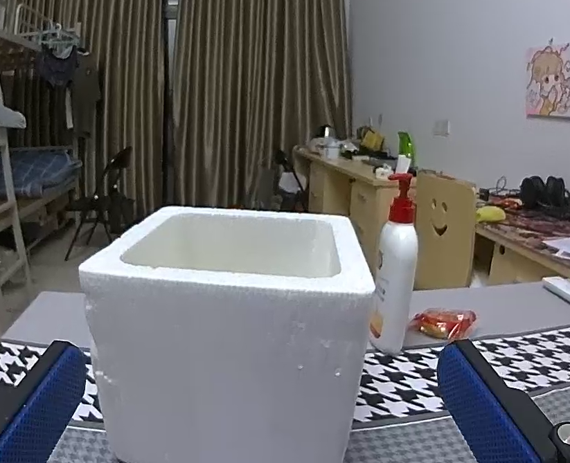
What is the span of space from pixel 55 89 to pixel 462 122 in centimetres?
338.1

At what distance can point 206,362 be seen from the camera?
9.43 inches

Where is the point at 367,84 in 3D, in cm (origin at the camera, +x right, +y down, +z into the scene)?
(71.9, -125.9, 347.0)

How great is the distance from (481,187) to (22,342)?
81.64 inches

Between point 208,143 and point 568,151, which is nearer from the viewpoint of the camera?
point 568,151

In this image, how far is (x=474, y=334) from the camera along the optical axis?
1.650 feet

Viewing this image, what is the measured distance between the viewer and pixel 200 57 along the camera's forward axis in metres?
3.568

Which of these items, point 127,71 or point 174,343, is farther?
point 127,71

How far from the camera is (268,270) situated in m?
0.393

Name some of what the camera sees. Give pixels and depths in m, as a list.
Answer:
- box (230, 347): 0.236 m

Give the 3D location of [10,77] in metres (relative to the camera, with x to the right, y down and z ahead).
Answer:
(-2.597, -1.461, 3.245)

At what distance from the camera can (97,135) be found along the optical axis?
355.6cm

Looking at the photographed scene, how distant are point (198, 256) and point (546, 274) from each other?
0.863 meters

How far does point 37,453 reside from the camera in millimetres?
76

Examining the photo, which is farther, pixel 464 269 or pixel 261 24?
pixel 261 24

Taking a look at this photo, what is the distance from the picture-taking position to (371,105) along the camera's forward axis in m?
3.406

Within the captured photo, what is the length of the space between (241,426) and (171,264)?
164 millimetres

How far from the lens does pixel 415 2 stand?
2488 mm
